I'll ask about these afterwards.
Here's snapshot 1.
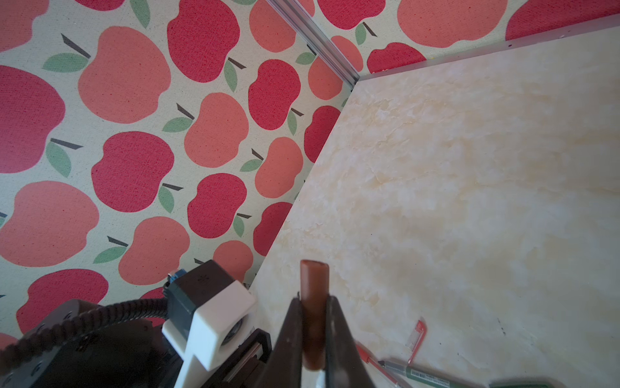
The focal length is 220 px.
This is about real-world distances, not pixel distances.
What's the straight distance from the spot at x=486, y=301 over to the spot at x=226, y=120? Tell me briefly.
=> Best guess: 24.2 in.
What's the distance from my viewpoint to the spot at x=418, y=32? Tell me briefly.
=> Depth: 18.0 in.
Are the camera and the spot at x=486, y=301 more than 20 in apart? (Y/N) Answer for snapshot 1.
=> N.
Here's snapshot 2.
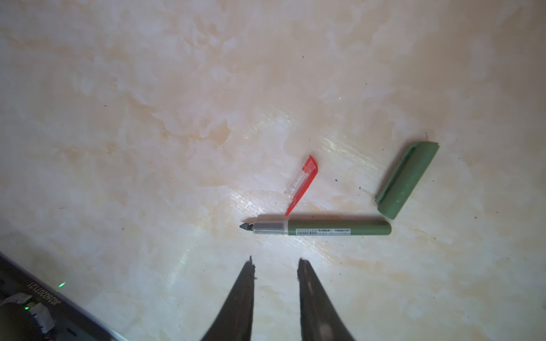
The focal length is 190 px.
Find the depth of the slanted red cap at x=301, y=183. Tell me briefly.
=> 6.3 in.
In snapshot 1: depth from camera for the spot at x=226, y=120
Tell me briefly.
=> Looks like 22.9 in.
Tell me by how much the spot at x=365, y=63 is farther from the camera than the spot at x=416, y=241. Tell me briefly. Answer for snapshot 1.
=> Just about 12.0 in.
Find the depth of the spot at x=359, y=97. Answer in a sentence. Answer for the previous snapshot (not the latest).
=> The depth is 24.6 in.
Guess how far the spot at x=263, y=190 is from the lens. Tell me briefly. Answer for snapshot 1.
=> Maybe 26.6 in.
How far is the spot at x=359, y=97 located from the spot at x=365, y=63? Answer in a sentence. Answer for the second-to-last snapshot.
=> I'd say 4.0 in.
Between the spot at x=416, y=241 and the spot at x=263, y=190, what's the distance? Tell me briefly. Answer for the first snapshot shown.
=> roughly 18.4 in
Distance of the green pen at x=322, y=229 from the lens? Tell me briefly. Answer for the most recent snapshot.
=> Estimated at 6.1 in.
